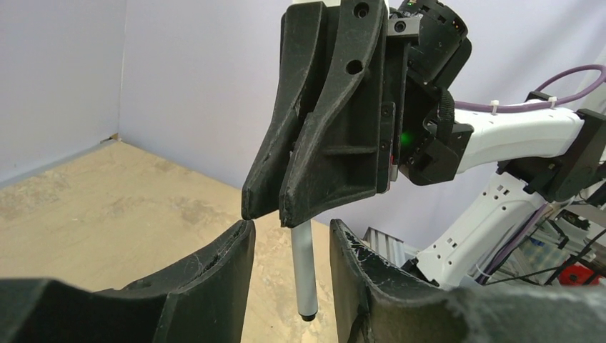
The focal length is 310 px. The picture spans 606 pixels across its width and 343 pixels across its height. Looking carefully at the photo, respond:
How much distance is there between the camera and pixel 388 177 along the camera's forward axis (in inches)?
6.55

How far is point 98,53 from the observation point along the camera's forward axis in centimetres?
67.8

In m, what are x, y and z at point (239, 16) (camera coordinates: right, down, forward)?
(-0.148, -0.344, 0.663)

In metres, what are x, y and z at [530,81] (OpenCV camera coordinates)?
(0.456, -0.191, 0.622)

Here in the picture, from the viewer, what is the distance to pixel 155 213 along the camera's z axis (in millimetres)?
619

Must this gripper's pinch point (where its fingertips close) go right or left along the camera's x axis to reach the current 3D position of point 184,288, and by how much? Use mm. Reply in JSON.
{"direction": "left", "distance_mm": 20}

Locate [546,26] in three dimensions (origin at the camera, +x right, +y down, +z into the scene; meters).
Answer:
(0.457, -0.284, 0.582)

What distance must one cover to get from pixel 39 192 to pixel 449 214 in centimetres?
88.0

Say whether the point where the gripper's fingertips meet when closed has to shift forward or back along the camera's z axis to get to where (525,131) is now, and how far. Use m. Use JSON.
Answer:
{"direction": "forward", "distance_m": 0.182}

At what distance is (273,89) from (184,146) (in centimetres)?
29.7

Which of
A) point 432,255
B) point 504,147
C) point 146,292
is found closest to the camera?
point 146,292

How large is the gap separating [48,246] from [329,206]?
0.54 m

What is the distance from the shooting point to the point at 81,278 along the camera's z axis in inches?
17.72

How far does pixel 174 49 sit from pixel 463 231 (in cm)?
71.4

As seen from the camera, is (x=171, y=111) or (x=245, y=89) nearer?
(x=245, y=89)

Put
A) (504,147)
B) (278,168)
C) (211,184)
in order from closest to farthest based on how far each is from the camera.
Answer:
(278,168)
(504,147)
(211,184)

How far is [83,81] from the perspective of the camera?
668mm

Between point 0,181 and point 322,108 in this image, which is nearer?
point 322,108

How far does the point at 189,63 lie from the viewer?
0.73 meters

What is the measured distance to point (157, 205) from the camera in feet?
2.10

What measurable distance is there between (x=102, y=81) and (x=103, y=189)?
0.905ft

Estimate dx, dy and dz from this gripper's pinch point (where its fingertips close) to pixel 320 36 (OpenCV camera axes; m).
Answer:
(0.014, -0.093, 0.004)

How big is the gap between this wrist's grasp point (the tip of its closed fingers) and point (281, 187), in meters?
0.04

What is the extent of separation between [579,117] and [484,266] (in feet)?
1.69

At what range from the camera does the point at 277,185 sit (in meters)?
0.12

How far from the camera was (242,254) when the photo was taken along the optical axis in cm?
11.5

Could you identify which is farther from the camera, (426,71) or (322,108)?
(426,71)
